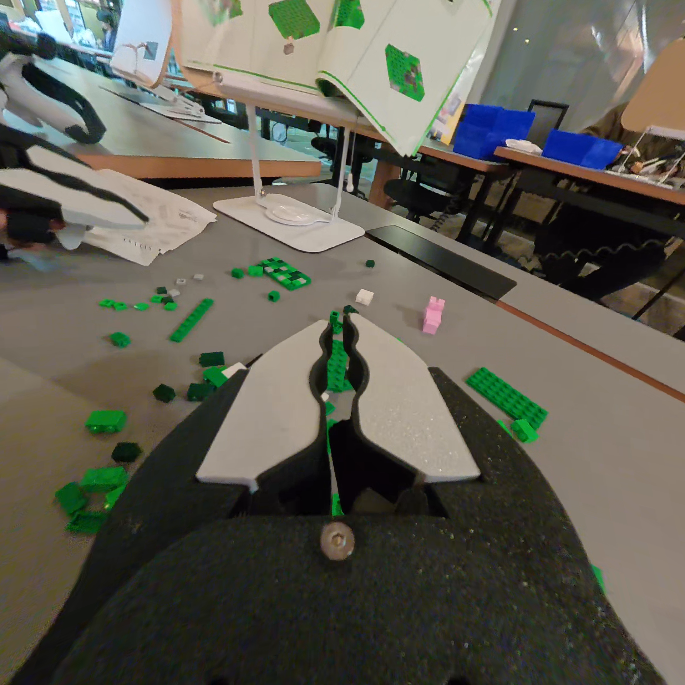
**Looking at this photo, what's the depth of pixel (x=635, y=293) in mm?**
The camera sees pixel (x=635, y=293) at a depth of 2561 mm.

**Work out how far pixel (x=438, y=331) is from the camera's viewpoint. (Unit: mm)**
Relative to the camera, pixel (x=438, y=331) sits at a depth of 318 mm.

**Range to pixel (x=632, y=71) in mm?**
The photo places pixel (x=632, y=71) at a depth of 2435 mm.

**What depth does the camera see pixel (x=671, y=209) at in mm?**
Relative to the camera, pixel (x=671, y=209) sits at a depth of 1092 mm.

**I want to know how far pixel (x=455, y=375) is from the camera. (Unit: mm)**
Pixel (x=455, y=375) lies at roughly 270 mm from the camera.

**From where this photo was taken, how far away is pixel (x=281, y=345) in mm?**
Measured from the camera, pixel (x=281, y=345) is 106 mm away.

**How far back from the lens is pixel (x=222, y=0) in mm?**
Looking through the camera, pixel (x=222, y=0) is about 345 mm away.

